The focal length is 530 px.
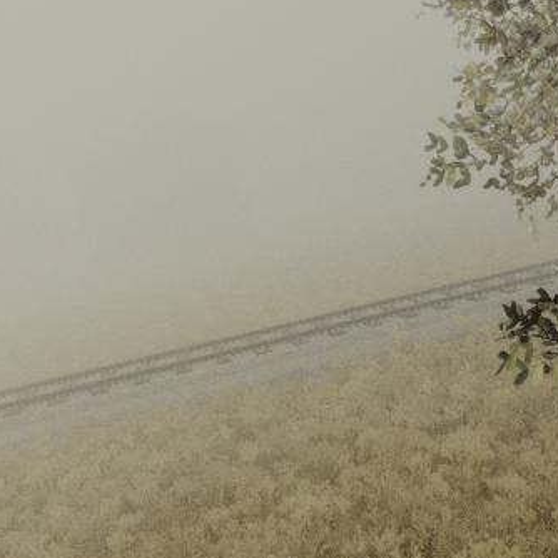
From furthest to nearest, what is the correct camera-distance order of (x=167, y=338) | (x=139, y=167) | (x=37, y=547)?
(x=139, y=167)
(x=167, y=338)
(x=37, y=547)

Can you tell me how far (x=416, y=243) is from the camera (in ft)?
114

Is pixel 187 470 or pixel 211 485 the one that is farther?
pixel 187 470

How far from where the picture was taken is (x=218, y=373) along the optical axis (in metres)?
14.3

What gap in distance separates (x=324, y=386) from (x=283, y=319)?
26.4 ft

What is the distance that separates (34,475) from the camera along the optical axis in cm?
1023

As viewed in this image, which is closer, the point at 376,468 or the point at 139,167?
the point at 376,468

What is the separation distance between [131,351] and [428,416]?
1174 centimetres

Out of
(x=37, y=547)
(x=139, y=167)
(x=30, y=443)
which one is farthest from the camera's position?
(x=139, y=167)

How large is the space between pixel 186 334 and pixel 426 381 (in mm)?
9316

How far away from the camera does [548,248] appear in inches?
950

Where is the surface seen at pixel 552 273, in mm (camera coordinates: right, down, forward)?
(8261, -297, 16797)

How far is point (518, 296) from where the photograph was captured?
1580 centimetres

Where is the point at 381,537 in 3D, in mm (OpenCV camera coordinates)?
(1191, 2957, 7031)

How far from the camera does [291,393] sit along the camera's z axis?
12.5 meters

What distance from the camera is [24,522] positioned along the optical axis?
959 cm

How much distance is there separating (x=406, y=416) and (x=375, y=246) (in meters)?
28.4

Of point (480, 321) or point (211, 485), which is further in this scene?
point (480, 321)
